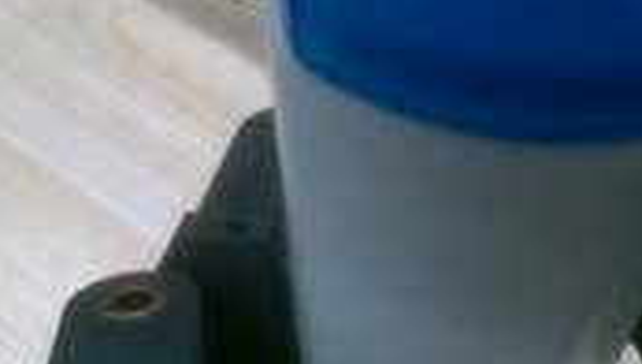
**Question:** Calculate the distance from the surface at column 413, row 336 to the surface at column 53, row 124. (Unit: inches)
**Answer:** It comes to 7.9in.

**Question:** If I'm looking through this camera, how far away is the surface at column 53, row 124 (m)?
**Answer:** 0.249m from the camera.

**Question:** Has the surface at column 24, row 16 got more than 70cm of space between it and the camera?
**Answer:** nope

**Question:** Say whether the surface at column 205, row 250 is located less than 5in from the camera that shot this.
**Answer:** yep

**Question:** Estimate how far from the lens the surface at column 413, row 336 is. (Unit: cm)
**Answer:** It's 7.0cm away.

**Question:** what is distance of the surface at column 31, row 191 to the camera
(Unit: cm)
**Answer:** Roughly 23.2cm.

